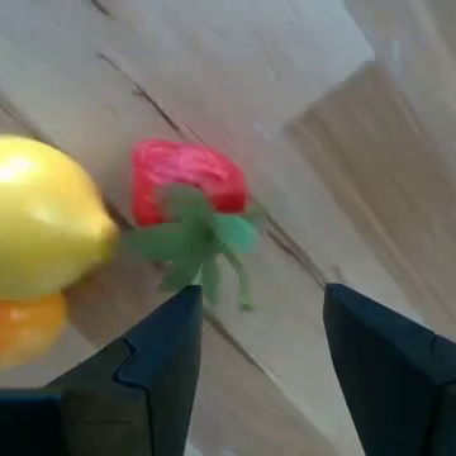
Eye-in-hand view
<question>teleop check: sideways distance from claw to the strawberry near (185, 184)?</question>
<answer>About 0.8in left.</answer>
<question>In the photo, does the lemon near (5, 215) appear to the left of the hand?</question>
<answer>yes</answer>
